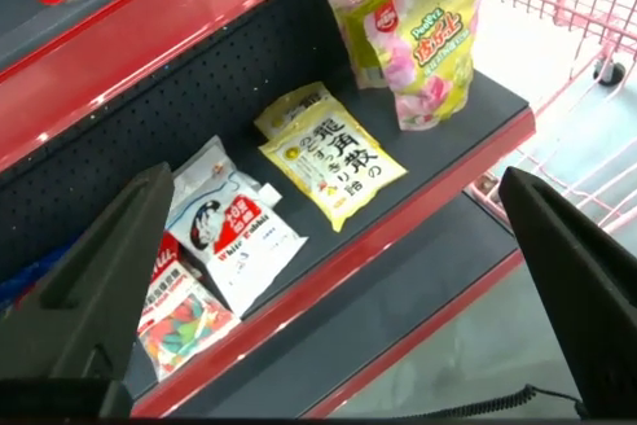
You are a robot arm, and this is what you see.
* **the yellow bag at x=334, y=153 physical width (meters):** 0.13
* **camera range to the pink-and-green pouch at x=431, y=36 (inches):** 21
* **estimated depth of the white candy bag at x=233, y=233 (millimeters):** 588
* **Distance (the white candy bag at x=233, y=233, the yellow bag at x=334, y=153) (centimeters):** 18
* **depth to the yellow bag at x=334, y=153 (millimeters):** 624
